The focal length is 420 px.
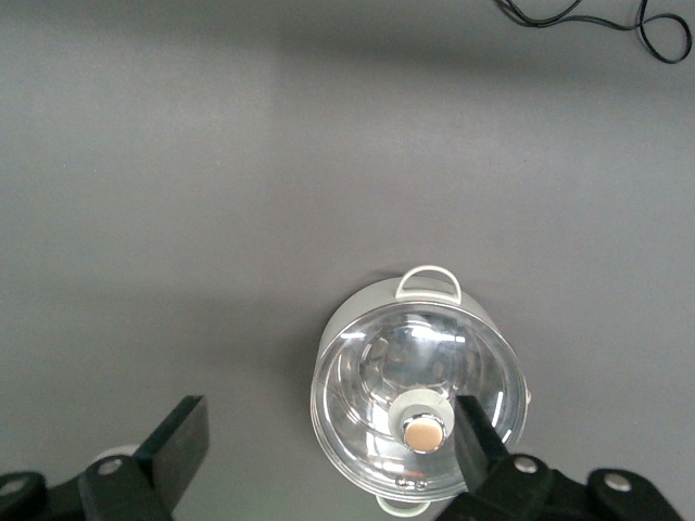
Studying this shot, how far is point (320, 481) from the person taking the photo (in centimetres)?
63.4

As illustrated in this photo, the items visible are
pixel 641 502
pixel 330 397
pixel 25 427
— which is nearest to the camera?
pixel 641 502

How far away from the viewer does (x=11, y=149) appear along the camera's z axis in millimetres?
567

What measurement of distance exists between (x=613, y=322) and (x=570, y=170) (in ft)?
0.722

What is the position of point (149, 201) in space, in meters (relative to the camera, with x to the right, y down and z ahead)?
(-0.276, -0.083, 0.572)

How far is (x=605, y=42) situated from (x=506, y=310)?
1.194 feet

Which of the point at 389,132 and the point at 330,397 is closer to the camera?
the point at 330,397

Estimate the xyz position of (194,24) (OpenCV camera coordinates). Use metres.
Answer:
(-0.200, -0.305, 0.534)

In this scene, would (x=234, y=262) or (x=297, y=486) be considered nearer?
(x=234, y=262)

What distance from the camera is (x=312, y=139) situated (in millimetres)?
552

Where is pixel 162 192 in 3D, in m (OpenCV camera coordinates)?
(-0.256, -0.095, 0.570)

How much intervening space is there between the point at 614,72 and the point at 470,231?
0.267m

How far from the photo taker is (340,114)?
546 millimetres

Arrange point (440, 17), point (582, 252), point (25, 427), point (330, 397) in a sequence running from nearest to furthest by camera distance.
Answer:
point (330, 397)
point (440, 17)
point (582, 252)
point (25, 427)

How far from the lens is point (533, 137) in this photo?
1.783 feet

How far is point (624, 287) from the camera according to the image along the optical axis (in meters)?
0.570

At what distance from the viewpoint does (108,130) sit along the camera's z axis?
1.832 ft

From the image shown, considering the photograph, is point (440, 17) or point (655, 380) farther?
point (655, 380)

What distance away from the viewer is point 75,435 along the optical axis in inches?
24.96

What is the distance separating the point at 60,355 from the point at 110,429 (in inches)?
5.24

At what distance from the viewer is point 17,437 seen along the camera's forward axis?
0.637 meters

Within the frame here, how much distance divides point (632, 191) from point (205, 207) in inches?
22.44

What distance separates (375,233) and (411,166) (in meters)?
0.100
